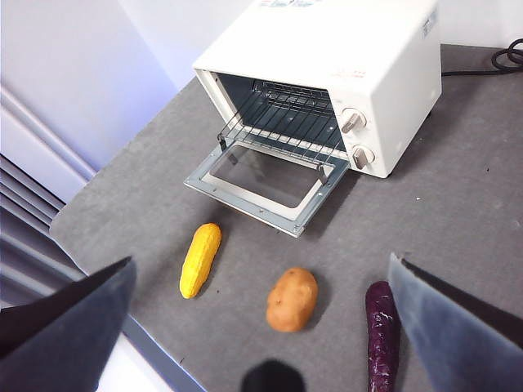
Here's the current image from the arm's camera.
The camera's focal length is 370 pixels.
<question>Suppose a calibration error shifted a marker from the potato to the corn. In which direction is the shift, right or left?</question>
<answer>left</answer>
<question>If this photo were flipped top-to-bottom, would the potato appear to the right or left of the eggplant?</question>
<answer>left</answer>
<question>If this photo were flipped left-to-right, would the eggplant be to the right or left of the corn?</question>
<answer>left</answer>
